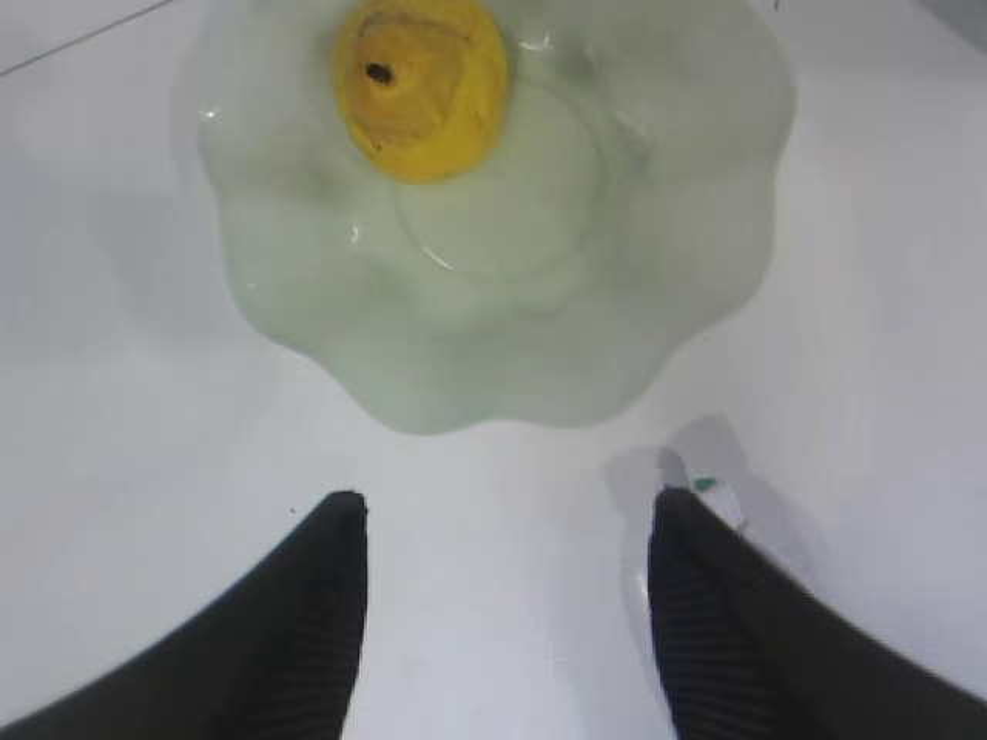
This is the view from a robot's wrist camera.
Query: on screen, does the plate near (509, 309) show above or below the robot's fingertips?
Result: In the frame, the plate near (509, 309) is above the robot's fingertips.
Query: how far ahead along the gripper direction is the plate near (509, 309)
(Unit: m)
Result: About 0.212 metres.
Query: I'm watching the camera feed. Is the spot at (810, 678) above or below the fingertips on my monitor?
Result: In the picture, the spot at (810, 678) is below the fingertips.
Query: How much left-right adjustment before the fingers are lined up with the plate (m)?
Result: Estimate: 0.003 metres right.
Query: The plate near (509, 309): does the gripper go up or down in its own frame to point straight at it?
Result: The gripper should go down.
